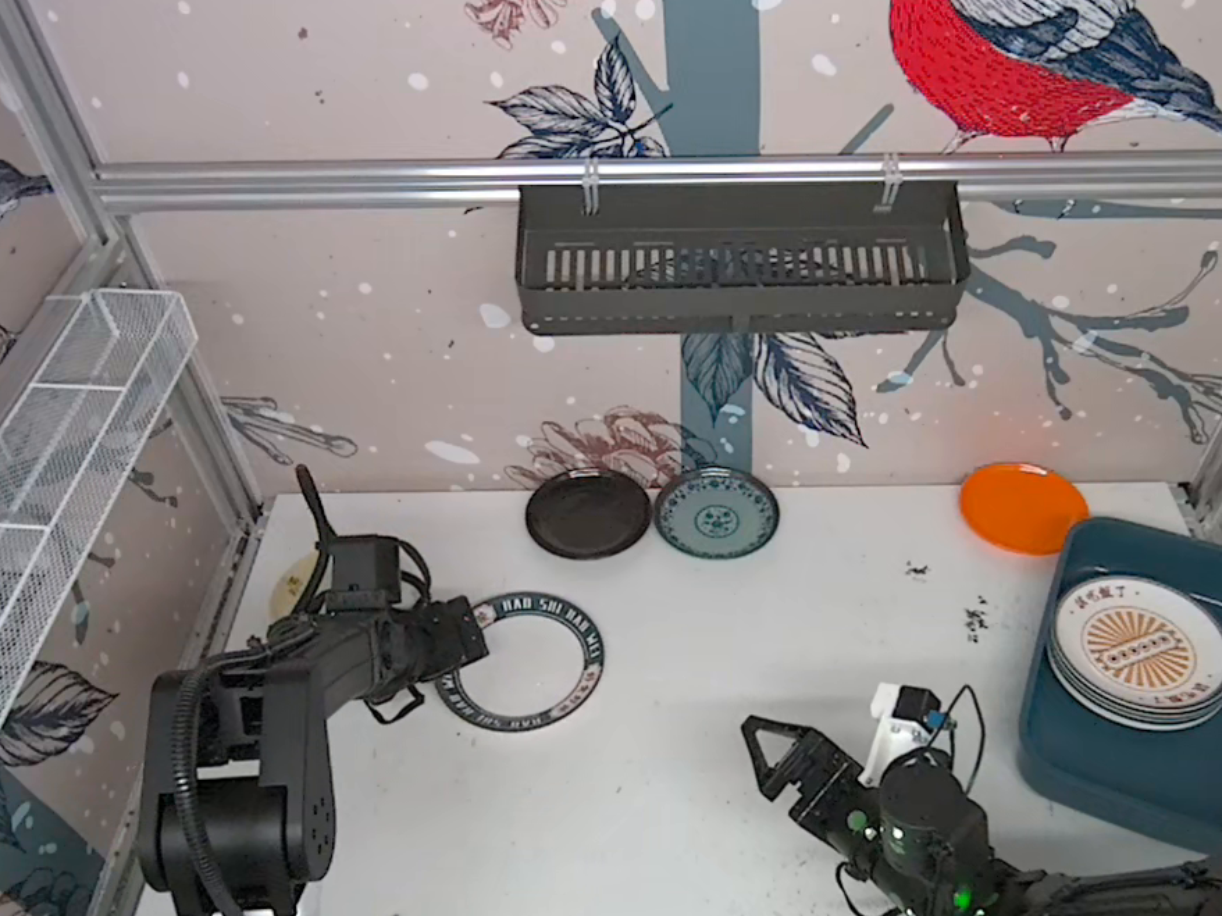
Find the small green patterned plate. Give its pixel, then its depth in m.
(708, 510), 1.211 m
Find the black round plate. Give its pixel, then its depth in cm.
(585, 517), 130.8 cm
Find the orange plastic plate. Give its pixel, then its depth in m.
(1030, 510), 1.205 m
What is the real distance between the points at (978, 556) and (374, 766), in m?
0.707
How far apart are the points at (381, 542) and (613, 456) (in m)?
0.411
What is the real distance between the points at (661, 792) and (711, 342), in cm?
49.4
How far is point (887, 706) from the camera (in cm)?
81.5
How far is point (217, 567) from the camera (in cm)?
122.3
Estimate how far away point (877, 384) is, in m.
1.163
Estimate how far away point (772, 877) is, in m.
0.919
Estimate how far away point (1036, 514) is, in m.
1.197
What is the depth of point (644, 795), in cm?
97.6
